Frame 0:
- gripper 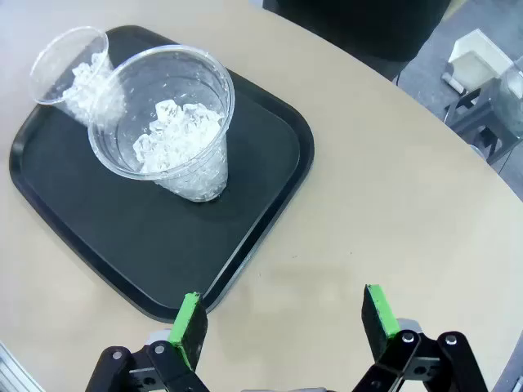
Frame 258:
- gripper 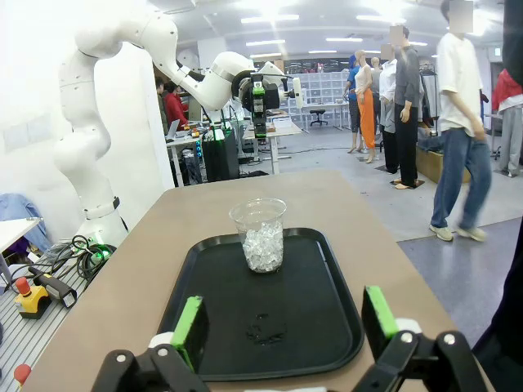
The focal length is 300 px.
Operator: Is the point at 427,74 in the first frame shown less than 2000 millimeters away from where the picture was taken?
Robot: yes
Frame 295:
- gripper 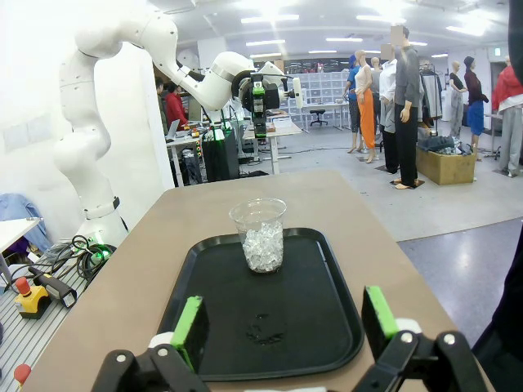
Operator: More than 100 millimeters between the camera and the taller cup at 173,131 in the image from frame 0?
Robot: yes
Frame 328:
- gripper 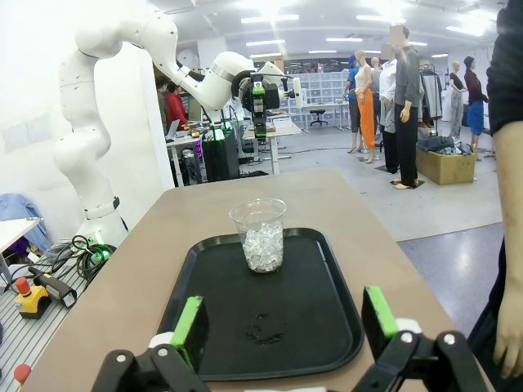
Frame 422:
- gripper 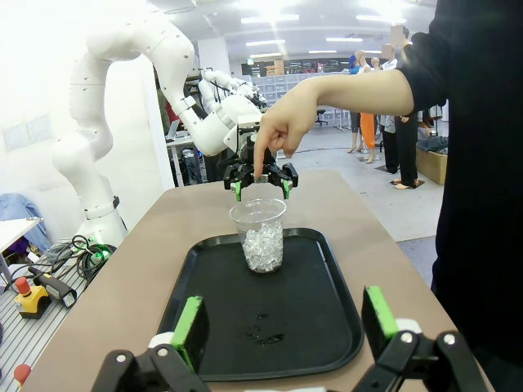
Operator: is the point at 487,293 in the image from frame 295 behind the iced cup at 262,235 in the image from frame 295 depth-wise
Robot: yes
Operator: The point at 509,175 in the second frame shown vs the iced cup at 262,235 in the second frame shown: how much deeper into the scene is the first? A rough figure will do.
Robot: 2426 millimeters
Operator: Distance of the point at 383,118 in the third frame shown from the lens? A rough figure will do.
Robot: 3479 millimeters
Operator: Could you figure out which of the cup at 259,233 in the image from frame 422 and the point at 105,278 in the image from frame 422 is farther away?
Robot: the point at 105,278 in the image from frame 422
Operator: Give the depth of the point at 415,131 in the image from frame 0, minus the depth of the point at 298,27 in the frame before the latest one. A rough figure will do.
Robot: -4622 millimeters
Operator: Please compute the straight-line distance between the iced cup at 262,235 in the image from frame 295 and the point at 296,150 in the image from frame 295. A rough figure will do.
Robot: 4961 millimeters
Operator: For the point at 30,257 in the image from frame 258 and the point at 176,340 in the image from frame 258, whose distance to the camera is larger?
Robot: the point at 30,257 in the image from frame 258
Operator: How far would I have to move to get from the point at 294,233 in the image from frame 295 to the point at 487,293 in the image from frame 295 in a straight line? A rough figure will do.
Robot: 1617 millimeters
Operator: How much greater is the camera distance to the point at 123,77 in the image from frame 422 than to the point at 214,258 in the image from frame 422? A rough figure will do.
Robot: 1131 millimeters
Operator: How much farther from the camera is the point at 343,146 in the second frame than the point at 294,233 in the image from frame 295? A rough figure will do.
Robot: 4418 millimeters
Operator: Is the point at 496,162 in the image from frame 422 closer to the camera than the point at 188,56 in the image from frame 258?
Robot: yes
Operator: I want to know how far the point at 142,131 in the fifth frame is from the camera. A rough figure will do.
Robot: 1803 millimeters
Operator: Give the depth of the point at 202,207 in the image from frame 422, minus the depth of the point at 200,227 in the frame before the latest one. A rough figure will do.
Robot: 118 millimeters
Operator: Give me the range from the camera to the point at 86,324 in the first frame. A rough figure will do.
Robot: 281 millimeters
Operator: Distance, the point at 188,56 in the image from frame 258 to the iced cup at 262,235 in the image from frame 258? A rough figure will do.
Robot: 5691 millimeters
